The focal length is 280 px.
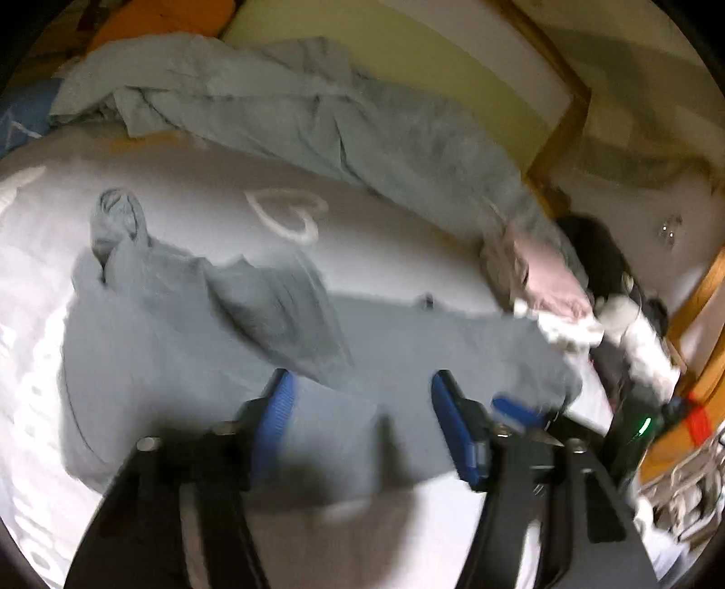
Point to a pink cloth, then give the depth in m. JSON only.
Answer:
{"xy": [544, 272], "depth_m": 0.373}

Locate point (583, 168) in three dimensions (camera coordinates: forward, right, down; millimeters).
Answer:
(866, 1027, -617)

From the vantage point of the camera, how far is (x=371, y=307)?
0.254m

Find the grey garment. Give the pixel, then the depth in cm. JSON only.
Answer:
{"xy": [181, 345], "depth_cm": 14.4}

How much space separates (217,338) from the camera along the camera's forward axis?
0.160 meters

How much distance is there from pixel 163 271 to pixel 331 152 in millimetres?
392

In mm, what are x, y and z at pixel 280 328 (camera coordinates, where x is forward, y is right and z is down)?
(180, -54, 18)

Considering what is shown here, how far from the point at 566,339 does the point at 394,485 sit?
1.354 feet

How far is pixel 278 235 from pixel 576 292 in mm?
473

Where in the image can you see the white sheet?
(27, 363)

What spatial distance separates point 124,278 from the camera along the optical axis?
0.143 meters

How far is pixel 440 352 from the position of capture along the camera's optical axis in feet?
0.839

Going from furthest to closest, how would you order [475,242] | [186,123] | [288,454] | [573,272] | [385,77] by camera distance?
[385,77] > [573,272] > [475,242] > [186,123] > [288,454]

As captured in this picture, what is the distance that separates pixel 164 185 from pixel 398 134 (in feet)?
1.871

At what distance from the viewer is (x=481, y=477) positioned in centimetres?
6.4

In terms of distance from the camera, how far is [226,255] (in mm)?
219

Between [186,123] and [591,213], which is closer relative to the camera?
[186,123]

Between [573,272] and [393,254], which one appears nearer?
[393,254]

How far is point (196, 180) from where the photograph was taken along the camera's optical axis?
280 mm

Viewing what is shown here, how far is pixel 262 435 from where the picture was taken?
7.5cm
